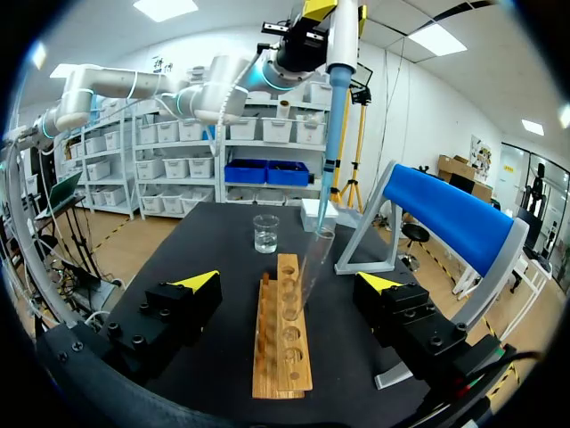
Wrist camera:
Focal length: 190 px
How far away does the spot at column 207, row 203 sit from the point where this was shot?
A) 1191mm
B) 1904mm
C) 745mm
C) 745mm
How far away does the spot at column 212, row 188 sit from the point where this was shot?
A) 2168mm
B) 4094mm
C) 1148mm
A) 2168mm
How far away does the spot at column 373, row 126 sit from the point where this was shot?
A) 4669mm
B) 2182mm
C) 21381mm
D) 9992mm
B) 2182mm
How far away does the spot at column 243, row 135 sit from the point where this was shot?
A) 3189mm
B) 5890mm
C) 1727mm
C) 1727mm
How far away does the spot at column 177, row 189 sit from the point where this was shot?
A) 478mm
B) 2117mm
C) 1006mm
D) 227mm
B) 2117mm
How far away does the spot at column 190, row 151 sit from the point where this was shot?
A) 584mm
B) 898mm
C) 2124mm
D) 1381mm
C) 2124mm
